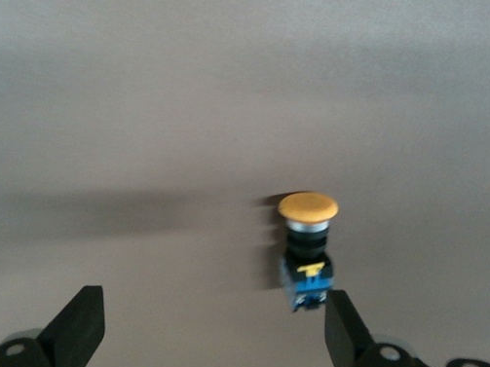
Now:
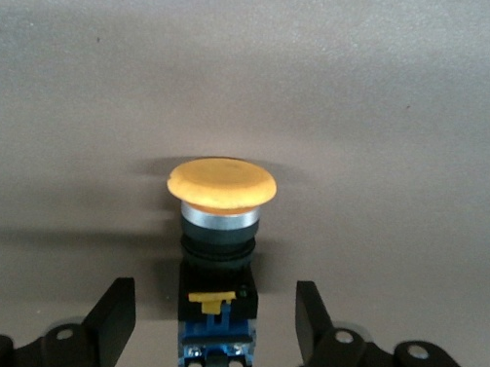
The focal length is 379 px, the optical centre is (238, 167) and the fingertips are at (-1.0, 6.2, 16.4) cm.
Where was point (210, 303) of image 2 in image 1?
[310, 270]
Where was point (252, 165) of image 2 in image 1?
[323, 196]
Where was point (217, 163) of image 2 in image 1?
[304, 196]
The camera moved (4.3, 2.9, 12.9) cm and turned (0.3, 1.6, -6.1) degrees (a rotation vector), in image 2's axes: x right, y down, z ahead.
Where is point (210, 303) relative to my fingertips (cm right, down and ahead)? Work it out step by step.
In image 1: (310, 270)
Lens distortion: small
Without the rotation = (310, 270) rotated by (-0.3, -1.6, 6.1) degrees = (288, 278)
Parallax in x = 288 - 210 = 78 px
Pixels from centre = 288 - 238 = 50 px
Depth = (focal length · move right - pixels from centre · move ahead) / parallax = (379 · 4.3 - 50 · 12.9) / 78 = (1629.7 - 645) / 78 = 984.7 / 78 = 12.6 cm
Right of the camera = (x - centre x) · depth / focal length = (210 - 238) · 12.6 / 379 = -0.9 cm
Down from the camera = (y - centre y) · depth / focal length = (303 - 167) · 12.6 / 379 = 4.5 cm
Offset = (right, down, depth) - fingertips = (-0.9, 4.5, 12.6) - (-1.0, 6.2, 16.4) = (0.1, -1.7, -3.8) cm
Is that point where the fingertips would close? no
